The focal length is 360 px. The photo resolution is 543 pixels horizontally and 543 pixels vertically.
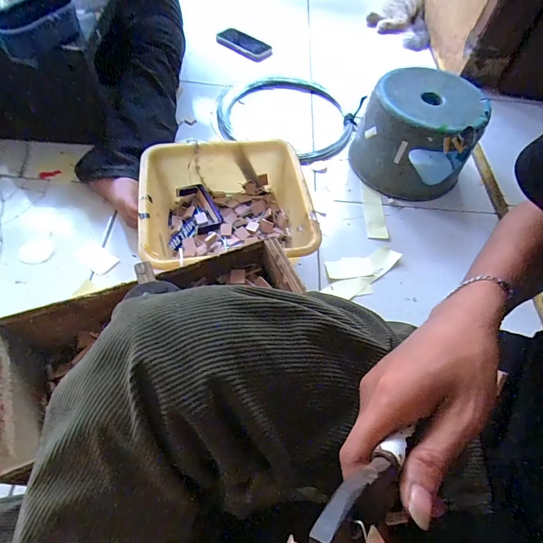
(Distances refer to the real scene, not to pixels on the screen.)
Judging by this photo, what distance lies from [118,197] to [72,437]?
461mm

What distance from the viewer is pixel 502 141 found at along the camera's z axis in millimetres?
817

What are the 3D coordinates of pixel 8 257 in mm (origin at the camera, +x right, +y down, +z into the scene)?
(-451, -24, 614)

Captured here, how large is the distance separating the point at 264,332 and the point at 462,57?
1102mm

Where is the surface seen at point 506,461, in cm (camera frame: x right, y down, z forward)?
(21.3, 17.2, 32.4)

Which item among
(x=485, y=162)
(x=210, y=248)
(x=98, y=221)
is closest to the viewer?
(x=210, y=248)

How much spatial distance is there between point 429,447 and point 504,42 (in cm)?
111.5

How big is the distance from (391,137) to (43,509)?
0.727m

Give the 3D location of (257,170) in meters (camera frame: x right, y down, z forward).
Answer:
(-0.026, -0.193, 0.684)

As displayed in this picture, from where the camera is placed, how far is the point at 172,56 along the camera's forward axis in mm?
782

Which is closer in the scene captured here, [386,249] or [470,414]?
[470,414]

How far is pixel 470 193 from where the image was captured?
795 mm

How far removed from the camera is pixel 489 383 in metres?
0.215

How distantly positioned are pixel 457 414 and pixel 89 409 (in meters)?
0.235

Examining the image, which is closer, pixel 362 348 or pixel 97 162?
pixel 362 348

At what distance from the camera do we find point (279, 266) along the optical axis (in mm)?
449

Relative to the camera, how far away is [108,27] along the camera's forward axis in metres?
0.678

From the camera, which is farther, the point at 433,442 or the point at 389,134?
the point at 389,134

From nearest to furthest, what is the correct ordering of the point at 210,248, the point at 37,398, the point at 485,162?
1. the point at 37,398
2. the point at 210,248
3. the point at 485,162

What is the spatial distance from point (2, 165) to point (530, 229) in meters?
0.888

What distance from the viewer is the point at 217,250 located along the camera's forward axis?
611mm

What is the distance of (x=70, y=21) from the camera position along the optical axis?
62.7cm

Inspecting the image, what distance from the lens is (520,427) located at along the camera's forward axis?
0.325 metres
